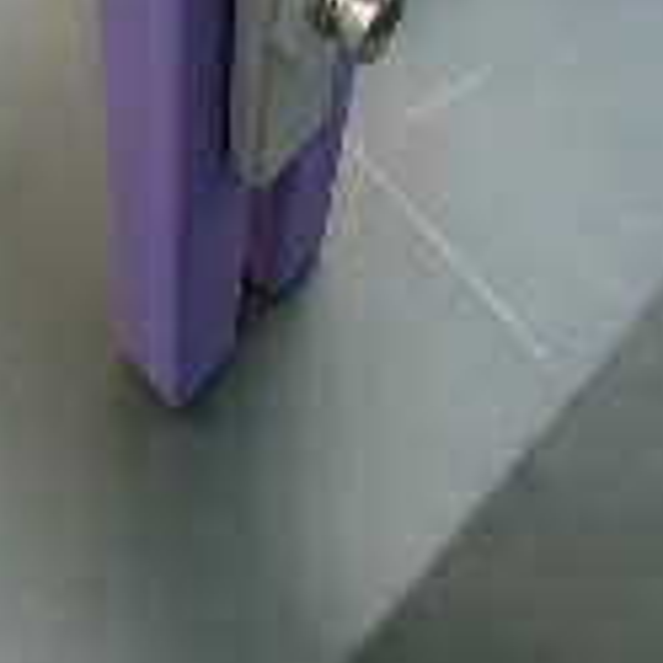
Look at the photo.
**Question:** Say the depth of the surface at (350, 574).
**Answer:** Somewhere near 18.0 centimeters.

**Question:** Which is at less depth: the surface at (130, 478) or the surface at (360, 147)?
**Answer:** Looks like the surface at (130, 478).

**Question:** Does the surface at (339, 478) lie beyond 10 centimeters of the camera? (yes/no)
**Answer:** yes

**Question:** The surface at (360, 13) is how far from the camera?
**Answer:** 12.3 centimeters.

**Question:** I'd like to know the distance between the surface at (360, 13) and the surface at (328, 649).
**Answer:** Estimated: 9.6 centimeters.

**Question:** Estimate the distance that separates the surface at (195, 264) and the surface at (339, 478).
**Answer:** Approximately 5.0 centimeters.

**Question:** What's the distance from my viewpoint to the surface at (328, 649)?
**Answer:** It's about 17.3 centimeters away.

